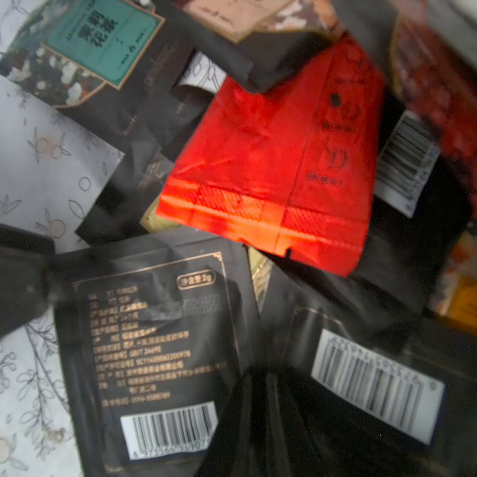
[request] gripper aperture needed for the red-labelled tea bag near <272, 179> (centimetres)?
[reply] My estimate is 5.1 cm.
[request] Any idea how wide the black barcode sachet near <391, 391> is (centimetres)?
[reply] I'd say 1.6 cm.
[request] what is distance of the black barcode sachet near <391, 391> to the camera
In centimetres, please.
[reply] Maybe 7.7 cm.
